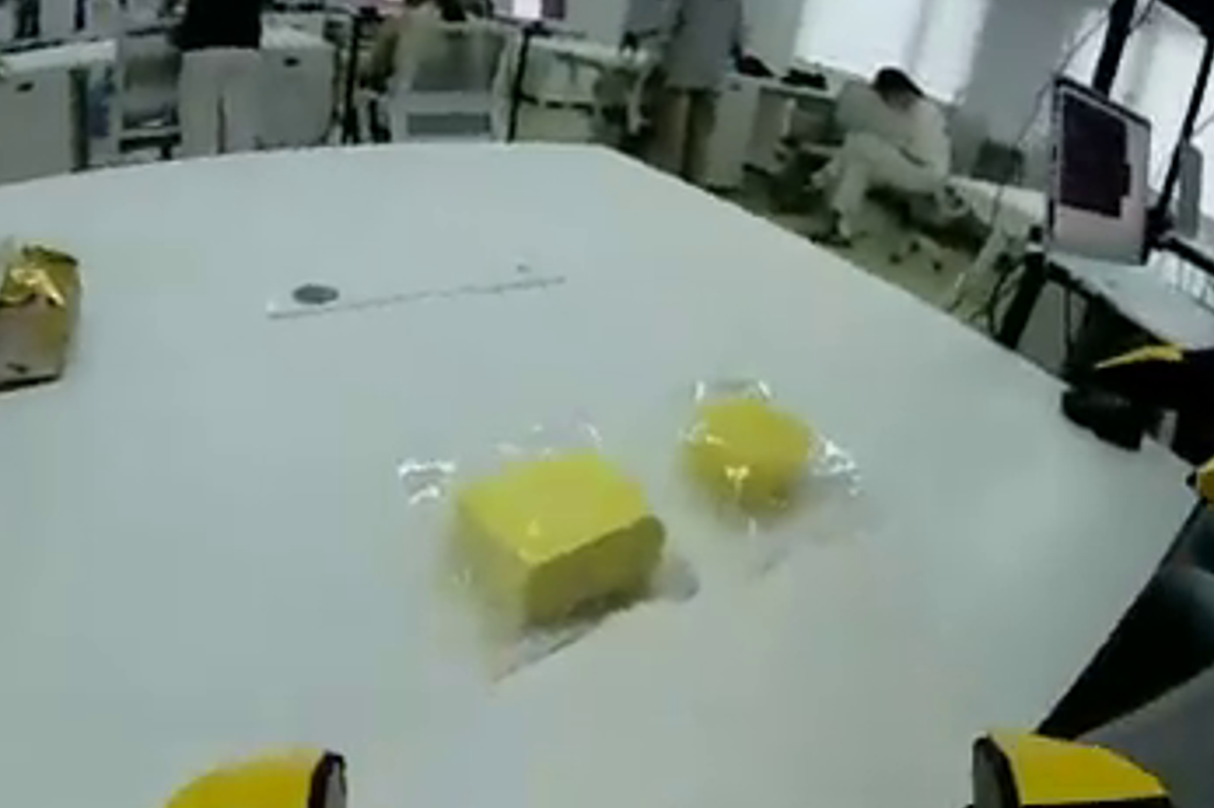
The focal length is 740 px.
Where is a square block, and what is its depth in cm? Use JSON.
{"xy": [551, 529], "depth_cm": 34.7}
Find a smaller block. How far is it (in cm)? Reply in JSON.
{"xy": [750, 449], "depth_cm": 45.3}
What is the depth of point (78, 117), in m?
2.136
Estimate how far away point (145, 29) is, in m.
2.130
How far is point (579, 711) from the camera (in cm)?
30.7
